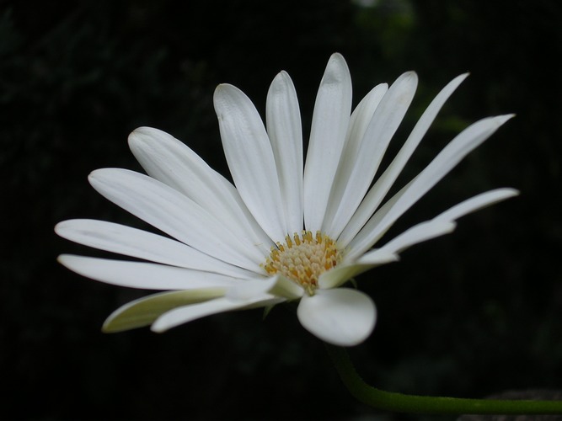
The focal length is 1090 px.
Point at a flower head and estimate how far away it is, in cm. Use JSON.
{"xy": [271, 209], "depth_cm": 17.5}
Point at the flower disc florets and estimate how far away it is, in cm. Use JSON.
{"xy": [303, 258], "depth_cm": 17.2}
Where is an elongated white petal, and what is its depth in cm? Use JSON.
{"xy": [142, 246], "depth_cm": 15.0}
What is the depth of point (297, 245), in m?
0.18
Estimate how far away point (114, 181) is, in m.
0.15
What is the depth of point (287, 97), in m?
0.17
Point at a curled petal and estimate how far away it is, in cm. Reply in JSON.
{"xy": [338, 316], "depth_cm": 12.4}
